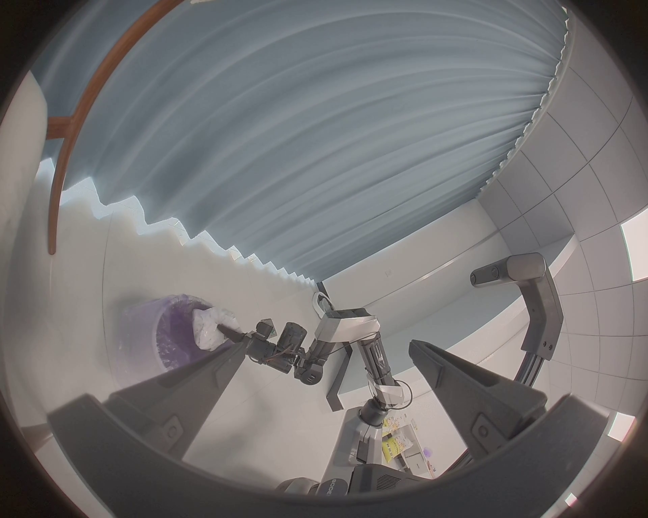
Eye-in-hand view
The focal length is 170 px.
Of the surface at (366, 279) and the surface at (347, 220), the lower depth value goes to the surface at (347, 220).
The camera's distance to the surface at (405, 248) comes out to 223 centimetres.
The nearer to the camera, of the surface at (382, 153) and the surface at (273, 221), is the surface at (382, 153).
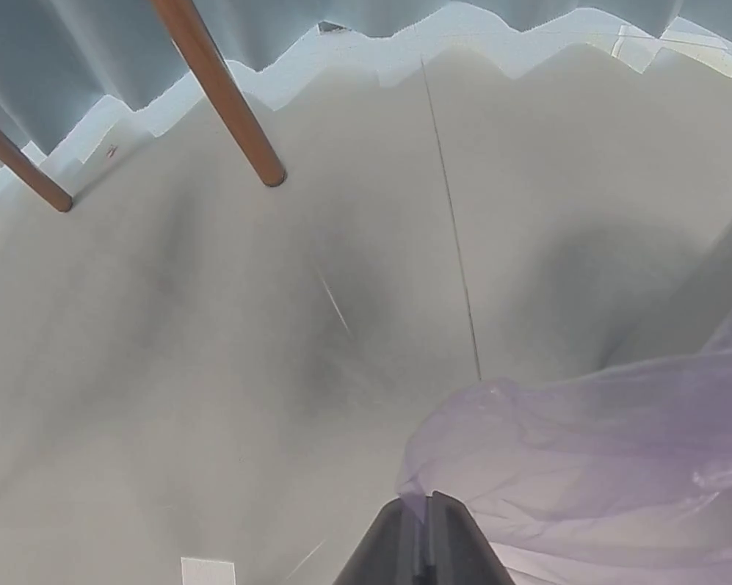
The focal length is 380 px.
Of the surface at (73, 344) and the surface at (546, 35), the lower depth value goes to the surface at (73, 344).
The camera's distance to the surface at (214, 194) comes out to 41 centimetres.
The nearer to the camera, of the surface at (225, 329) and the surface at (338, 545), is the surface at (338, 545).
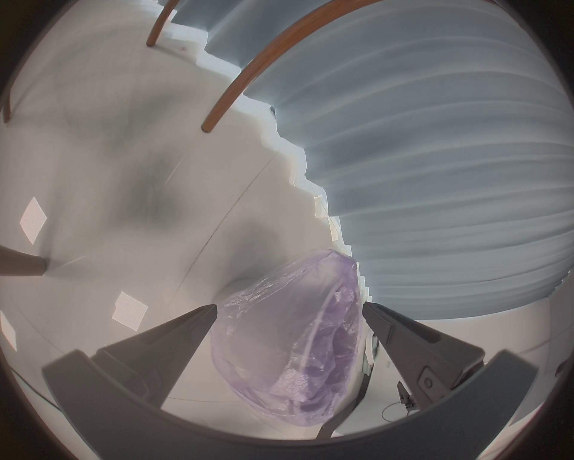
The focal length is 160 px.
Of the surface at (392, 281) and the surface at (349, 150), the lower depth value goes to the surface at (349, 150).
The camera's distance to the surface at (404, 244) comes out to 67 centimetres.
The nearer to the camera, of the surface at (205, 239) and the surface at (302, 200), is the surface at (205, 239).
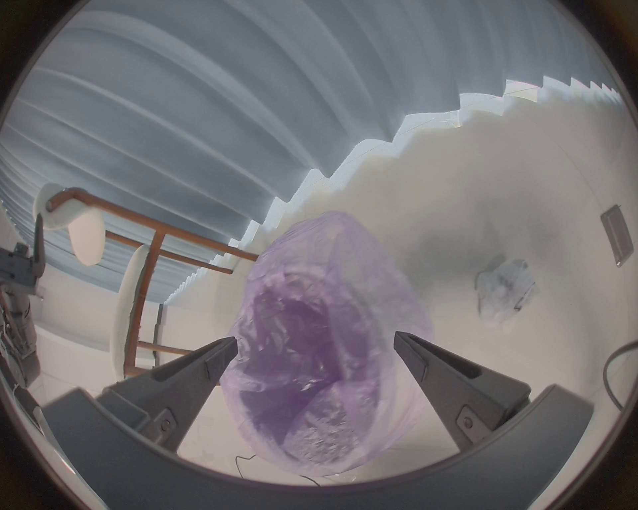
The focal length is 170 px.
Of the surface at (468, 175) and the surface at (297, 163), the lower depth value goes to the surface at (468, 175).
The camera's distance to the surface at (177, 215) comes out to 62 centimetres.
The nearer to the camera, of the surface at (456, 200) and the surface at (267, 187), is the surface at (456, 200).
